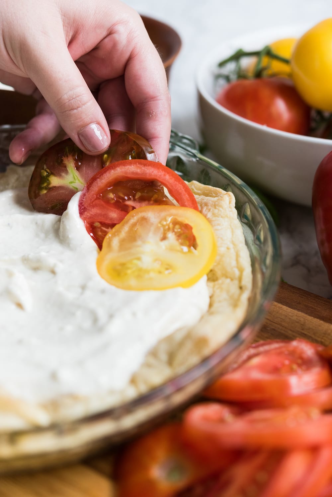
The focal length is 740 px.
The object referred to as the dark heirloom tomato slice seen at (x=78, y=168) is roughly 7.1cm long.
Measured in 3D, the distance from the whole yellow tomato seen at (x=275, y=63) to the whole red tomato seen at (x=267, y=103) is 6.6cm.
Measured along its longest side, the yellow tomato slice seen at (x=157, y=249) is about 6.0cm.
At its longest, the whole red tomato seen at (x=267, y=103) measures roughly 6.3cm.
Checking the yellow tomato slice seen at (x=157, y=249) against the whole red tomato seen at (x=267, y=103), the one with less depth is the yellow tomato slice.
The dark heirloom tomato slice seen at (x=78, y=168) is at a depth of 41.1cm.
